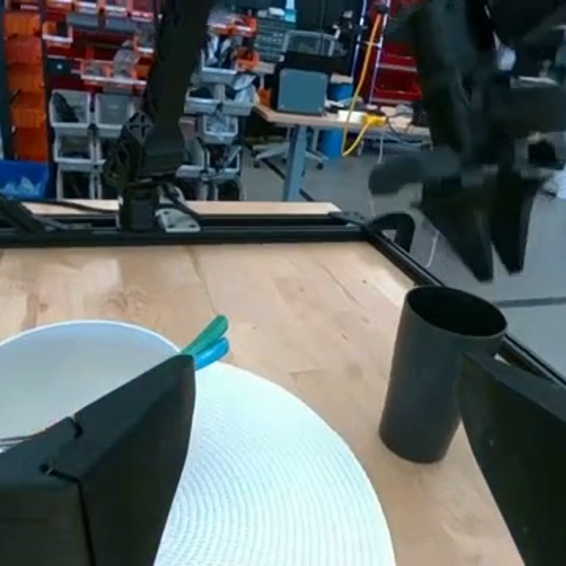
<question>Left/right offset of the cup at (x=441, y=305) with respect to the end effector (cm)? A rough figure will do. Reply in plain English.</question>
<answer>Best guess: 12 cm to the right.</answer>
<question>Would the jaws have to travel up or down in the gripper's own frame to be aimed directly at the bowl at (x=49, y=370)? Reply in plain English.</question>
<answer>Move down.</answer>
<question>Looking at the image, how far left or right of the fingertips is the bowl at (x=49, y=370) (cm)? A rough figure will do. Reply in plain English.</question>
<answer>Best guess: 18 cm to the left.</answer>
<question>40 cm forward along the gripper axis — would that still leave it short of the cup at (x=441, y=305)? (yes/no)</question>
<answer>no</answer>
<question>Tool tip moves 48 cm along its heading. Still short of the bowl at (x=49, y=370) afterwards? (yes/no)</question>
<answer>no</answer>
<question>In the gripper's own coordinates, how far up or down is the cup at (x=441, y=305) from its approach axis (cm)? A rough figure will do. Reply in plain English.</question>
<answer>Shift 10 cm down.</answer>
